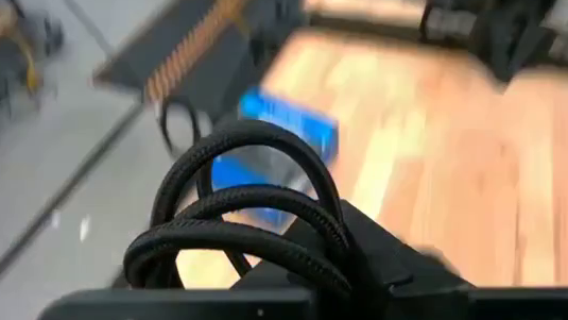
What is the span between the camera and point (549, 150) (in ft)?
1.739

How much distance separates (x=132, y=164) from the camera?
71.07 inches

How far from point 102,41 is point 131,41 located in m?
0.235

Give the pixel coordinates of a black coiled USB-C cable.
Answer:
(240, 199)

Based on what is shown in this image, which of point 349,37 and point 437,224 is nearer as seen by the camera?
point 437,224

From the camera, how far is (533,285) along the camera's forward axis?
422mm

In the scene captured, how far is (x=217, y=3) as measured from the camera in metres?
2.538

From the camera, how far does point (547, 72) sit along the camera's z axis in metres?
0.622

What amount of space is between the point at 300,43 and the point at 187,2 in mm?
2233

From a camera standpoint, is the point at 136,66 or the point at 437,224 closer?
the point at 437,224

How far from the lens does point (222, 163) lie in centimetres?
52.8

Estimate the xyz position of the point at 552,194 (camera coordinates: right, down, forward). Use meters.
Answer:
(0.400, 0.051, 0.488)

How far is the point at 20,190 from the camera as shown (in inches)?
72.26

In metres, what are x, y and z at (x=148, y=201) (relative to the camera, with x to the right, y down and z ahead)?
(-0.639, 0.195, 1.658)

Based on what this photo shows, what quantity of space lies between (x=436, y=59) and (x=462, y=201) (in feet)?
1.080

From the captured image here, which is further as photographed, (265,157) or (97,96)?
(97,96)

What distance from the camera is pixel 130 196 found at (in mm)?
1692

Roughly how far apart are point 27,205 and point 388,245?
7.056ft
